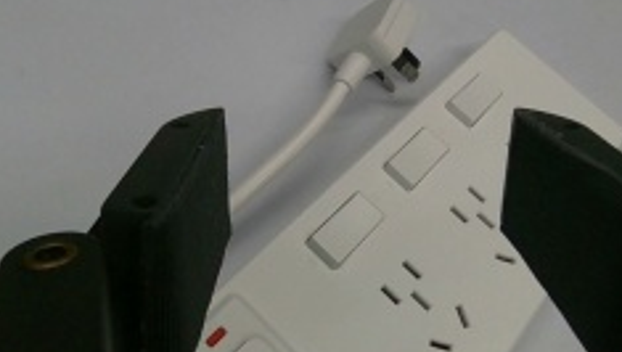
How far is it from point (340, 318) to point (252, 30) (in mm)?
142

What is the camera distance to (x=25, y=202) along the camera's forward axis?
210 mm

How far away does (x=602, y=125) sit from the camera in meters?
0.26

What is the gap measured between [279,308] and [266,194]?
0.188 ft

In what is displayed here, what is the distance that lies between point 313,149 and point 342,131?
1.7cm

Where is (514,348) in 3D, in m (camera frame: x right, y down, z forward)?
(0.078, 0.066, 0.220)

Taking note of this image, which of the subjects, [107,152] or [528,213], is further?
[107,152]

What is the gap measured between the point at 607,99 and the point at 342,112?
5.77 inches

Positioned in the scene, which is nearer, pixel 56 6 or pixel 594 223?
pixel 594 223

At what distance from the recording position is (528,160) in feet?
0.33

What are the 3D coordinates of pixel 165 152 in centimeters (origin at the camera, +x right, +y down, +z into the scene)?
(-2.3, -0.4, 9.0)

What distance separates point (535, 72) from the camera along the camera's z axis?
262mm

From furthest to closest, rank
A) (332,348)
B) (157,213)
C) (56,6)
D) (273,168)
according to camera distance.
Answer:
(56,6) > (273,168) > (332,348) > (157,213)

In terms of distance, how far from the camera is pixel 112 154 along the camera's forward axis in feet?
0.74

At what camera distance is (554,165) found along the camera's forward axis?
93 millimetres

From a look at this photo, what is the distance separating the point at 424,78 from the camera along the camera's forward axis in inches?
10.93

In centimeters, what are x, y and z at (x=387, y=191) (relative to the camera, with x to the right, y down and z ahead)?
(2.9, 0.6, 21.6)

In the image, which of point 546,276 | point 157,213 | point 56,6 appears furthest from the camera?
point 56,6

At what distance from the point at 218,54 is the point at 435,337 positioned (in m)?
0.15

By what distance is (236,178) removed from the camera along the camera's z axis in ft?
0.77

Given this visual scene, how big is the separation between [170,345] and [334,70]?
0.21m

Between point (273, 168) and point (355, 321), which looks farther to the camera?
point (273, 168)

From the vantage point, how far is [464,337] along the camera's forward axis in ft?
0.65
